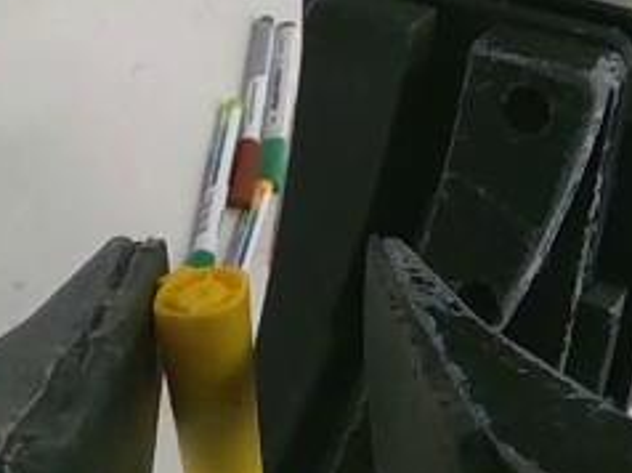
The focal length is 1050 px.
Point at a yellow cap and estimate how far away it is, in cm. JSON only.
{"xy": [200, 304], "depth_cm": 12.5}
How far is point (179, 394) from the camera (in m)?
0.131
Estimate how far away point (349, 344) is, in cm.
17.4
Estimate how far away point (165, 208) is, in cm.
47.7
